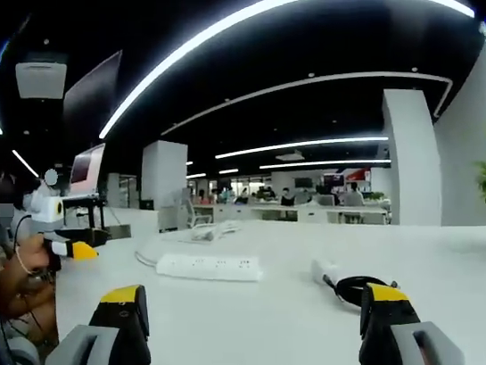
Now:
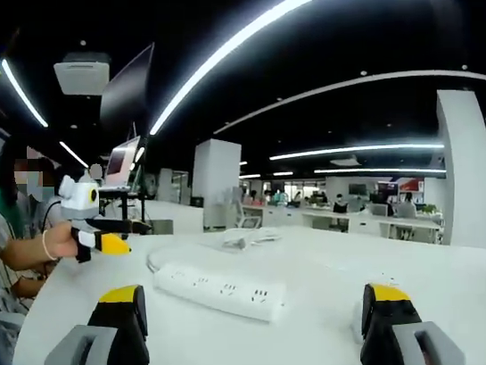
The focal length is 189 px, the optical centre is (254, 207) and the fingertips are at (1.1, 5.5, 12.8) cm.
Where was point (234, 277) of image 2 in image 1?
[220, 256]
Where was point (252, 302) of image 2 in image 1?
[240, 269]
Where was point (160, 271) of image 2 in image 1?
[160, 261]
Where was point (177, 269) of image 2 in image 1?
[175, 256]
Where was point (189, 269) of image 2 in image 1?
[184, 256]
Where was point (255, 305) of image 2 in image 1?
[242, 271]
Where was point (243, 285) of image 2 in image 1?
[230, 260]
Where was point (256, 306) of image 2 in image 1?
[243, 272]
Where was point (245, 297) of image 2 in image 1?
[234, 267]
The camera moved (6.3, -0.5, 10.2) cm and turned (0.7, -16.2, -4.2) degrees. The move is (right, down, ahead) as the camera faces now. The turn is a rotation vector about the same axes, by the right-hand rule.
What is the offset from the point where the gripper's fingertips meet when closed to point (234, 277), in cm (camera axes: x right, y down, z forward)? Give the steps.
Same point in image 1: (220, 256)
Lens distortion: small
Corrected for the turn = (220, 256) rotated by (-0.7, 16.2, 4.2) degrees = (270, 257)
Parallax in x = 270 - 234 = 36 px
Pixels from centre = 270 - 254 = 16 px
Depth = (focal length * move right - pixels from centre * move ahead) / parallax = (189 * 6.3 - 16 * 10.2) / 36 = (1190.7 - 163.2) / 36 = 1027.5 / 36 = 28.5 cm
Right of the camera: about -3.2 cm
Down from the camera: about 11.3 cm
Offset = (right, down, depth) - fingertips = (-3.2, 11.3, 28.5) - (1.1, 5.5, 12.8) = (-4.3, 5.8, 15.7) cm
If I closed now, would that point be between the fingertips? no
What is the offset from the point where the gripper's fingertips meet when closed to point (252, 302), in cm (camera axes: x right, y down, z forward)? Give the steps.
Same point in image 1: (240, 269)
Lens distortion: small
Corrected for the turn = (240, 269) rotated by (-0.7, 16.2, 4.2) degrees = (289, 273)
Parallax in x = 289 - 252 = 37 px
Pixels from centre = 289 - 254 = 35 px
Depth = (focal length * move right - pixels from centre * move ahead) / parallax = (189 * 6.3 - 35 * 10.2) / 37 = (1190.7 - 357) / 37 = 833.7 / 37 = 22.5 cm
Right of the camera: about -0.2 cm
Down from the camera: about 12.5 cm
Offset = (right, down, depth) - fingertips = (-0.2, 12.5, 22.5) - (1.1, 5.5, 12.8) = (-1.3, 7.0, 9.7) cm
If I closed now, would that point be between the fingertips? no
